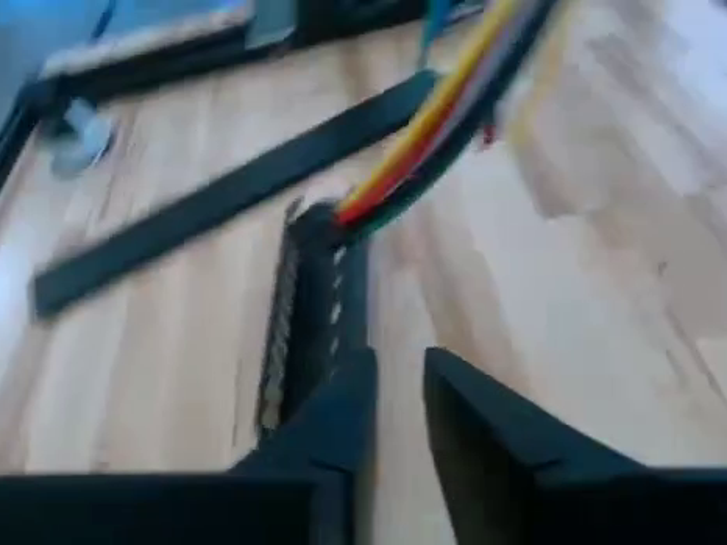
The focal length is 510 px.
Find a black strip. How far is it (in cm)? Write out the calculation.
Position in the image: (304, 155)
Edge pixels: (35, 300), (431, 88)
Apparent size = sqrt((431 - 35)^2 + (300 - 88)^2) = 449 px
True size: about 38.6 cm
Depth = focal length * true size / apparent size = 510 * 38.6 / 449 = 43.8 cm
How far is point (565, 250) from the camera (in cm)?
33.5
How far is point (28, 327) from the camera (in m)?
0.391
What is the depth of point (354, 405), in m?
0.076
